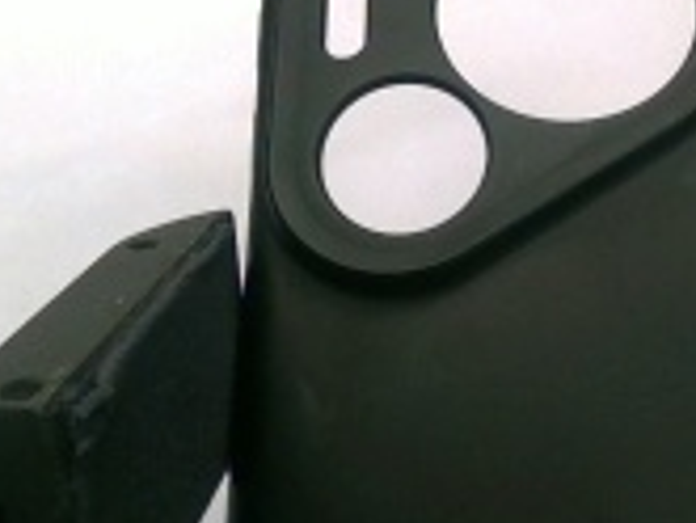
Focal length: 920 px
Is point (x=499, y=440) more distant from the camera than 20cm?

No.

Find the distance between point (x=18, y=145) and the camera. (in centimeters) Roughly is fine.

About 25cm.

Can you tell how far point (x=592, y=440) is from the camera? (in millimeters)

About 76mm.

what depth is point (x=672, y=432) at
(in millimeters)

About 75mm.

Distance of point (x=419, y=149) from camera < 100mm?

No.

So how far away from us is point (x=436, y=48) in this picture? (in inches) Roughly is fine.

About 4in.

